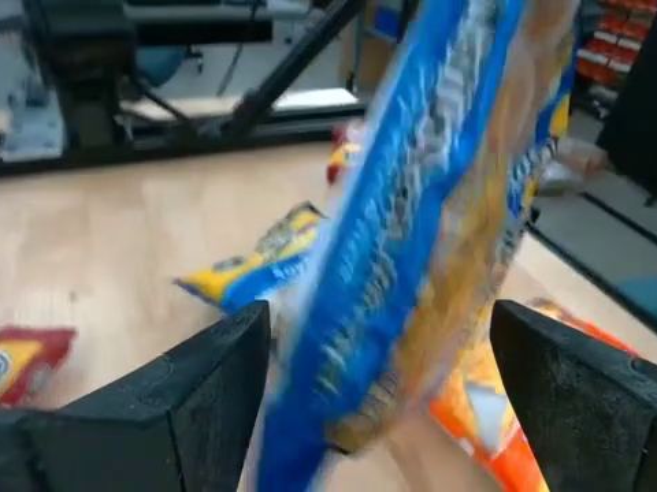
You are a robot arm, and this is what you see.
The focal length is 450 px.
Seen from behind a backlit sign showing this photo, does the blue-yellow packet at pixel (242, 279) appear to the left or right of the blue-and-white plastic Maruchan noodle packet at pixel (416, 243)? Right
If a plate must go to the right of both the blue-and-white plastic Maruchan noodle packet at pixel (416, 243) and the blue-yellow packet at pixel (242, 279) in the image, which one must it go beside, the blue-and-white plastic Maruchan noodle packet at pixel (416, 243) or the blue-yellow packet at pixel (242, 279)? The blue-and-white plastic Maruchan noodle packet
